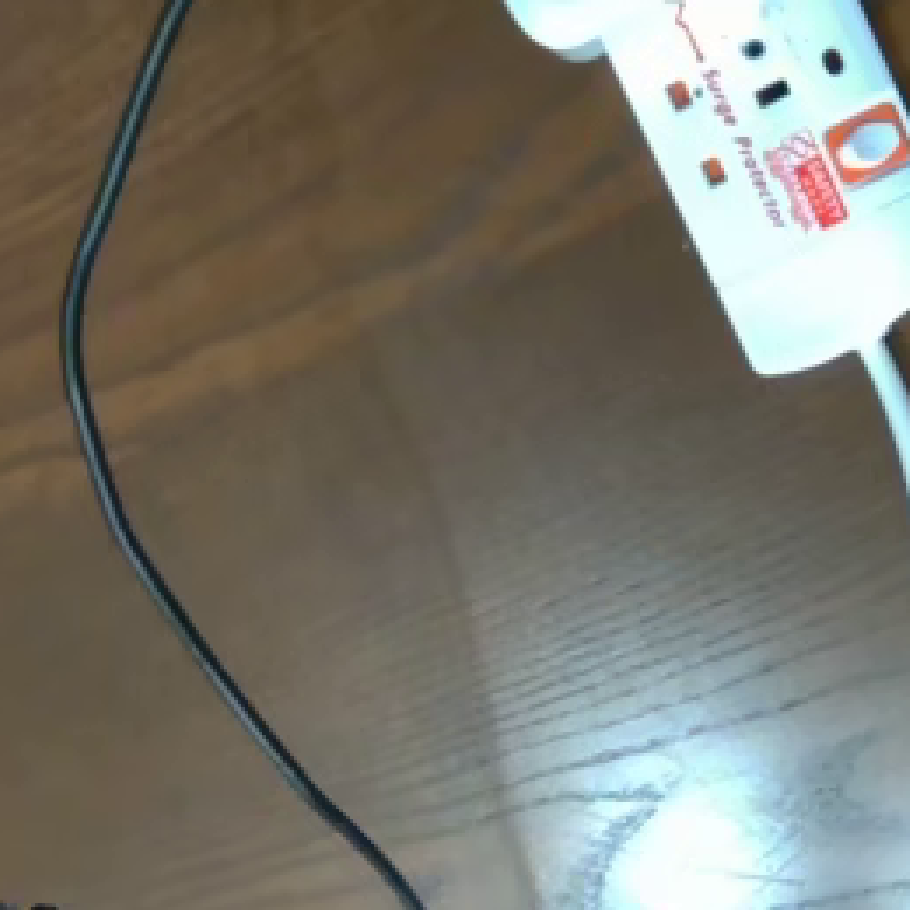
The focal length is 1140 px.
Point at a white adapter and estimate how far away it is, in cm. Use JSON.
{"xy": [712, 5], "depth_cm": 30.0}
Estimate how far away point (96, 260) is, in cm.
37.8
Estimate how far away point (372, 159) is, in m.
0.353
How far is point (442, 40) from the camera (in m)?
0.340
